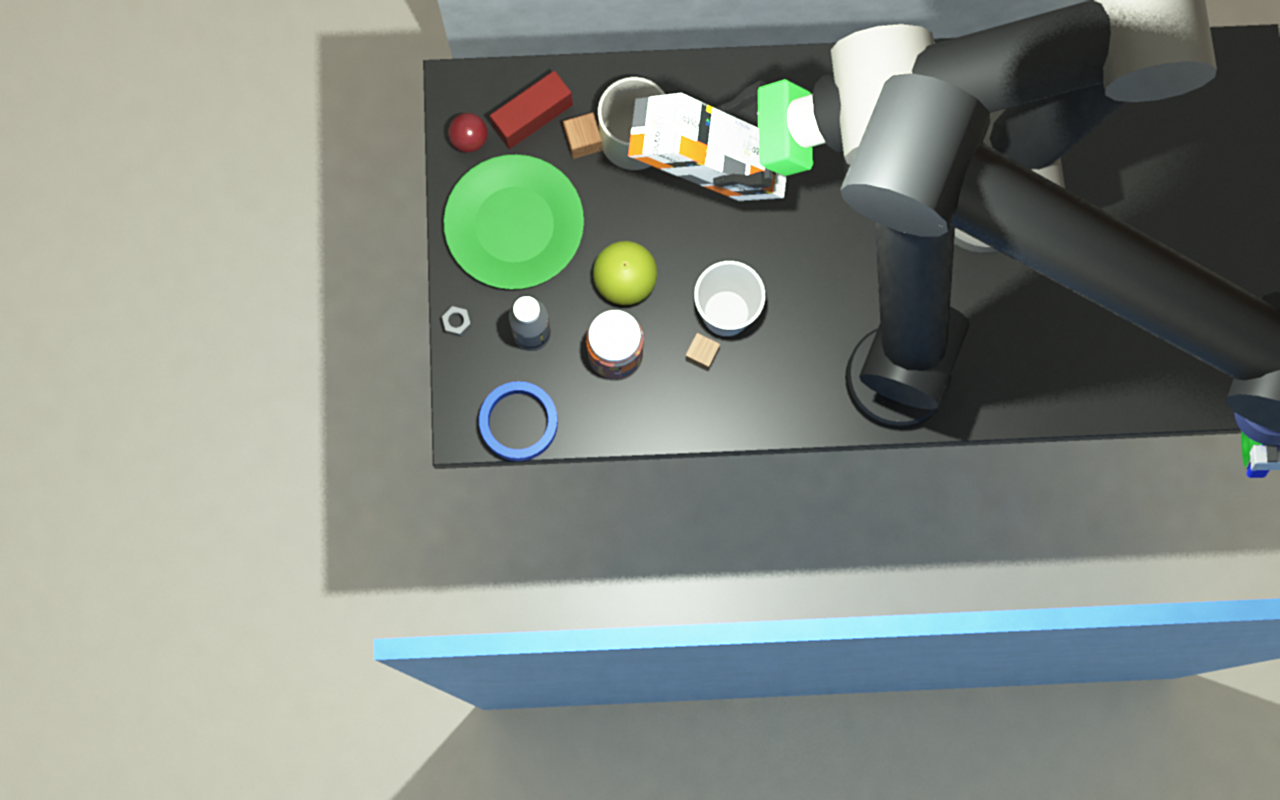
How far back from the lens is the spot at (459,125)?
[1] 2.42 metres
[2] 6.56 metres
[3] 3.99 metres
[4] 1.47 metres
Answer:
1
Which of the block @ (702,352) and the spot at (780,129) is the camera farther from?
[1] the block @ (702,352)
[2] the spot at (780,129)
Answer:
1
The spot at (416,129) or the spot at (641,247): which one is nearer the camera?
[1] the spot at (641,247)
[2] the spot at (416,129)
Answer:
1
From where this photo was taken, how far away is the nut @ (453,313)?
[1] 1.57 metres
[2] 2.41 metres
[3] 3.70 metres
Answer:
2
Tell me the distance from the viewpoint to the bottle @ (530,324).
[1] 0.51 metres
[2] 1.39 metres
[3] 0.84 metres
[4] 2.31 metres
Answer:
4
From this vantage point, how far off is the spot at (866,332)?
[1] 2.42 metres
[2] 21.42 metres
[3] 5.01 metres
[4] 10.36 metres
Answer:
1
